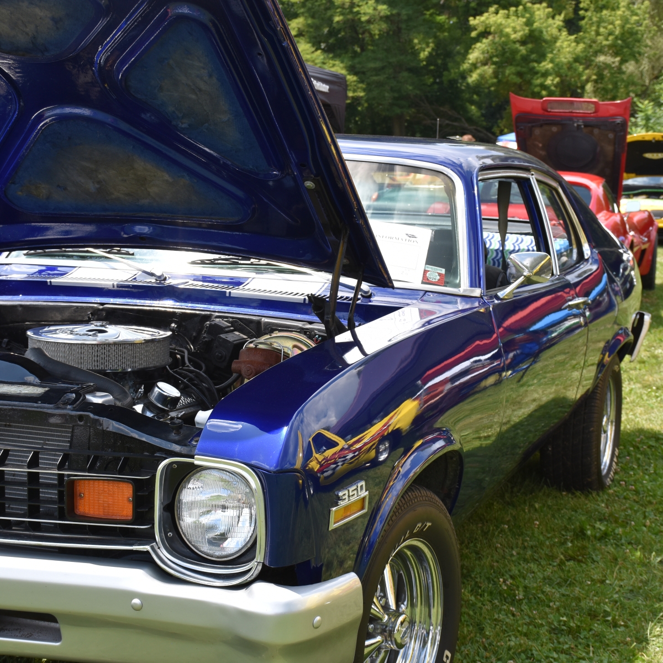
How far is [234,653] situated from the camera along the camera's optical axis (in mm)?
1508

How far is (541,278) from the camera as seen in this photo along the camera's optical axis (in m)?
2.91

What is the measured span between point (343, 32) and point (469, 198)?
26.3 meters

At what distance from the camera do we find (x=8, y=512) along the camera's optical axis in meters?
1.74

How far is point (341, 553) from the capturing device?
166 cm

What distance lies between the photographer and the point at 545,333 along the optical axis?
9.40 feet

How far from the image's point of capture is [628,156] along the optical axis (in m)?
11.2

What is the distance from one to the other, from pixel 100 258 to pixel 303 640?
2.07 meters

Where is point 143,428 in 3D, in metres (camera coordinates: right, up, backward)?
(-0.43, -0.22, -1.71)

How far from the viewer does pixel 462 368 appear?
7.32 feet

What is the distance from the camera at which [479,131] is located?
28.3 metres

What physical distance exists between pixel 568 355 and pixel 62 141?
210 centimetres

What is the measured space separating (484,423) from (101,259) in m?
1.71

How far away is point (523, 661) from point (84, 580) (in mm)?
1686

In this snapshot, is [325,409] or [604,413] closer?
[325,409]

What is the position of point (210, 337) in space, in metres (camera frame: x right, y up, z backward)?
(-0.42, -0.02, -2.61)

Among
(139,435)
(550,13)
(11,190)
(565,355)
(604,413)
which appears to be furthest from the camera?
(550,13)

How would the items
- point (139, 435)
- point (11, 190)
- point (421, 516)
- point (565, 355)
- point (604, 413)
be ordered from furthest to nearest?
point (604, 413), point (565, 355), point (11, 190), point (421, 516), point (139, 435)

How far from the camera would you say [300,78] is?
1.83 m

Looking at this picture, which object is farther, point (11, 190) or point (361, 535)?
point (11, 190)

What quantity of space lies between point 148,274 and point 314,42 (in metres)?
26.5

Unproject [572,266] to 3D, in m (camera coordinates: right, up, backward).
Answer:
(1.16, 0.31, -3.63)

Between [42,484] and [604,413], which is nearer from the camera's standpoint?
[42,484]
